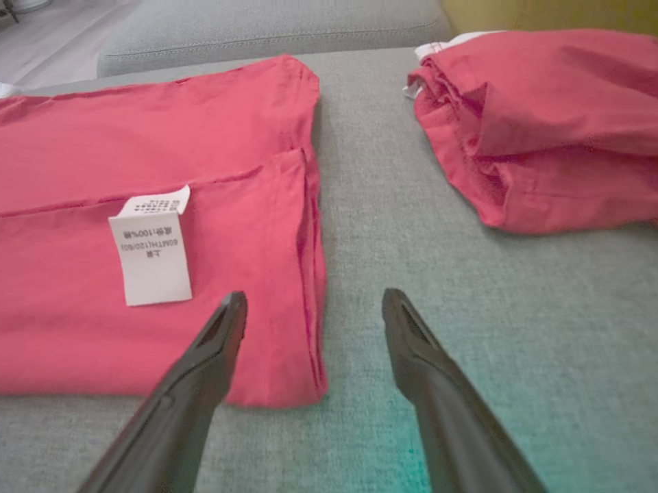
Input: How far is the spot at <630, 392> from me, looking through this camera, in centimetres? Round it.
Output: 11 cm
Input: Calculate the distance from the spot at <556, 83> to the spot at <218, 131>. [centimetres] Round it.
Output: 17 cm
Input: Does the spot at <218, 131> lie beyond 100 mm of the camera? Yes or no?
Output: yes
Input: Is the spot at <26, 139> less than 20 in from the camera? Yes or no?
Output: yes
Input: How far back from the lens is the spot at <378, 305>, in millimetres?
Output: 127 mm
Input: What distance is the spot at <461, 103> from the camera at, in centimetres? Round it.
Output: 16 cm
